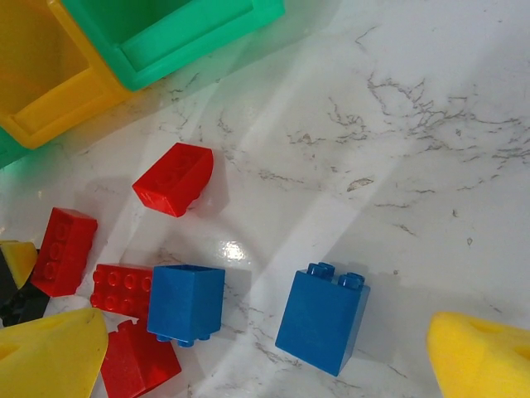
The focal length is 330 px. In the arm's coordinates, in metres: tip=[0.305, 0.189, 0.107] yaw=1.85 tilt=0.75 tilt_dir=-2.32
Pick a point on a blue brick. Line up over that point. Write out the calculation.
Blue brick: pixel (323, 319)
Where the gripper would land: (327, 305)
Error right in the image ≈ -0.002 m
Error up in the image ≈ -0.006 m
Image right, in the arm's axes = (cos(yaw), sin(yaw)) = (cos(1.85), sin(1.85)) = (-0.276, 0.961)
Image up, in the arm's axes = (-sin(yaw), cos(yaw)) = (-0.961, -0.276)
Move = error right × image right + error up × image up = -0.002 × (-0.276, 0.961) + (-0.006) × (-0.961, -0.276) = (0.006, 0.000) m
Goal = tip + move = (0.305, 0.189) + (0.006, 0.000) = (0.311, 0.189) m
Distance to move = √(0.006² + 0.000²) = 0.006 m
Already lined up (within 0.02 m)? 0.006 < 0.02, so yes
